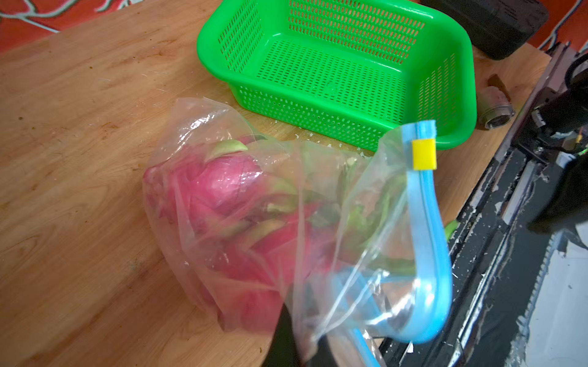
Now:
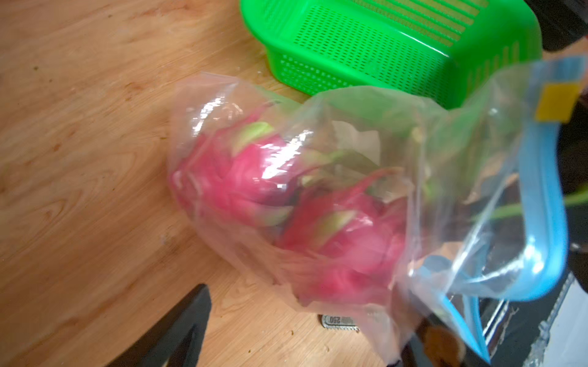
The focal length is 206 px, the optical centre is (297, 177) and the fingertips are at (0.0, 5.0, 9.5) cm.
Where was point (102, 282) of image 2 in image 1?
[69, 314]
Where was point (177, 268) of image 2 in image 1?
[144, 293]
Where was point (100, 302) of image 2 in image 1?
[66, 334]
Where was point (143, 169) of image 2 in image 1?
[115, 199]
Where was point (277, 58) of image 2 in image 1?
[236, 89]
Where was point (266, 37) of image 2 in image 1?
[223, 73]
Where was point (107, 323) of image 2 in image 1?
[71, 356]
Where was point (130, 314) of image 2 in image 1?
[96, 345]
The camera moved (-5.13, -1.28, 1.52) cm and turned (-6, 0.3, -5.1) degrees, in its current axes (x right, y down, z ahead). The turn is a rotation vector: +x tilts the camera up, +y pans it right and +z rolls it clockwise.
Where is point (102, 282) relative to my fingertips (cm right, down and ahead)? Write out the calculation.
Match in image 1: (69, 314)
Lens distortion: small
Corrected for the turn = (69, 314) rotated by (6, -0.3, 5.1) degrees = (70, 266)
Shift in x = 70 - 102 = -32 px
Pixels from centre = 70 - 297 = -227 px
Depth = (focal length * move right - pixels from centre * move ahead) / shift = (206 * (-5.13) - (-227) * 1.52) / (-32) = (-1056.78 - (-345.04)) / (-32) = -711.74 / (-32) = 22.2 cm
Right of the camera ≈ -21.1 cm
Down from the camera ≈ 10.7 cm
Offset = (right, down, depth) - fingertips = (-21.1, 10.7, 22.2) - (0.0, 5.0, 9.5) = (-21.1, 5.7, 12.7) cm
Is that point where the fingertips would close? no
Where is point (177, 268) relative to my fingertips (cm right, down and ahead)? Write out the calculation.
Match in image 1: (144, 293)
Lens distortion: small
Corrected for the turn = (144, 293) rotated by (6, -0.3, 5.1) degrees = (141, 253)
Shift in x = 141 - 177 = -36 px
Pixels from centre = 141 - 297 = -156 px
Depth = (focal length * move right - pixels from centre * move ahead) / shift = (206 * (-5.13) - (-156) * 1.52) / (-36) = (-1056.78 - (-237.12)) / (-36) = -819.66 / (-36) = 22.8 cm
Right of the camera ≈ -13.3 cm
Down from the camera ≈ 9.5 cm
Offset = (right, down, depth) - fingertips = (-13.3, 9.5, 22.8) - (0.0, 5.0, 9.5) = (-13.3, 4.5, 13.3) cm
Is that point where the fingertips would close? no
